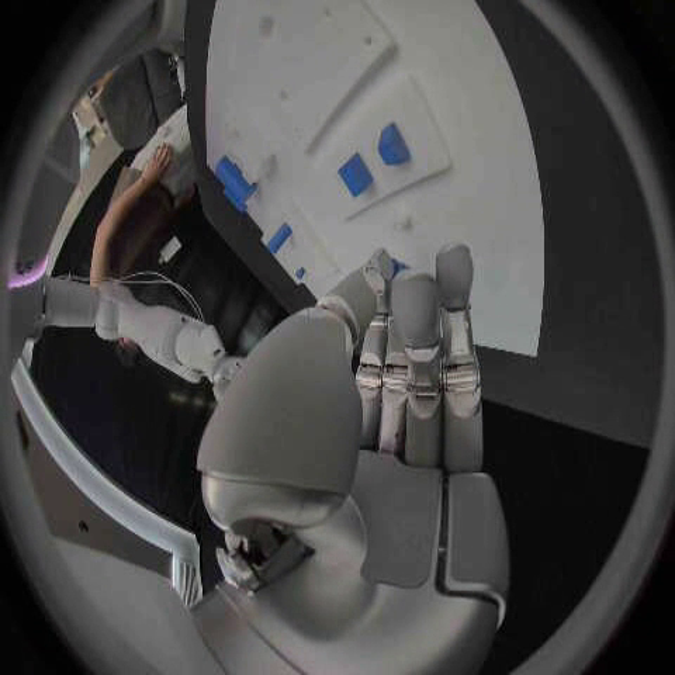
- 190 millimeters: is the surface at [203, 159] farther than that from the camera? Reply YES or NO.
- YES
- Which of the surface at [359, 176] and the surface at [343, 217] is at the greater distance from the camera?
- The surface at [343, 217]
- Work out how far the surface at [384, 224] is from the camera's viewpoint. Roughly is fine.
- 164 millimeters
- Say the depth of the surface at [281, 206]. Roughly is fine.
- 233 millimeters
- Let me know the depth of the surface at [378, 231]. Roughly is fine.
- 174 millimeters
- Range to the surface at [297, 165]? Roughly is fine.
- 164 millimeters
